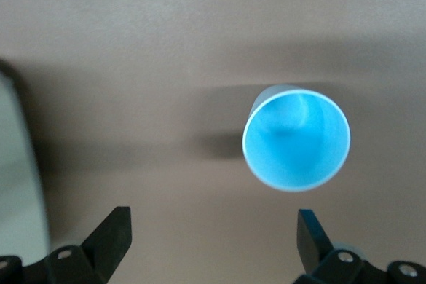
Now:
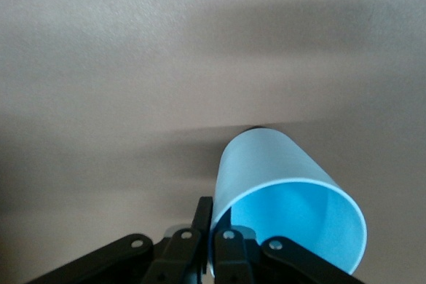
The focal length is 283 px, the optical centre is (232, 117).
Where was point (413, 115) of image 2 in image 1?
[380, 75]
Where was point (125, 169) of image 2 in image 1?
[163, 115]
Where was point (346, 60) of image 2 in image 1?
[330, 32]
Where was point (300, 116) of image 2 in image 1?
[296, 75]
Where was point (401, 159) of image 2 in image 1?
[373, 110]
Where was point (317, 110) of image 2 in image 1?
[309, 70]
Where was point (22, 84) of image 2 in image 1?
[92, 45]
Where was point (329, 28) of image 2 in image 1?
[317, 9]
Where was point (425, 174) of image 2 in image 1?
[391, 123]
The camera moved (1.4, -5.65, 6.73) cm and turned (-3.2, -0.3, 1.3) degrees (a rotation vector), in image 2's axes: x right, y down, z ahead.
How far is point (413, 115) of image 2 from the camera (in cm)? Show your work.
In image 1: (380, 75)
Lens distortion: small
With the camera's turn undone = (380, 75) rotated by (3.2, 0.3, -1.3) degrees = (382, 55)
Parallax in y = 55 - 115 = -60 px
Pixels from centre = 55 - 117 = -62 px
Depth = (focal length · move down - pixels from centre · move ahead) / parallax = (283 · (-5.65) - (-62) · 6.73) / (-60) = (-1598.95 - (-417.26)) / (-60) = -1181.69 / (-60) = 19.7 cm
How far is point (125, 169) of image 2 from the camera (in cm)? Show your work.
In image 1: (163, 115)
Lens distortion: small
With the camera's turn undone = (163, 115) rotated by (3.2, 0.3, -1.3) degrees = (164, 101)
Parallax in y = 101 - 169 = -68 px
Pixels from centre = 101 - 117 = -16 px
Depth = (focal length · move down - pixels from centre · move ahead) / parallax = (283 · (-5.65) - (-16) · 6.73) / (-68) = (-1598.95 - (-107.68)) / (-68) = -1491.27 / (-68) = 21.9 cm
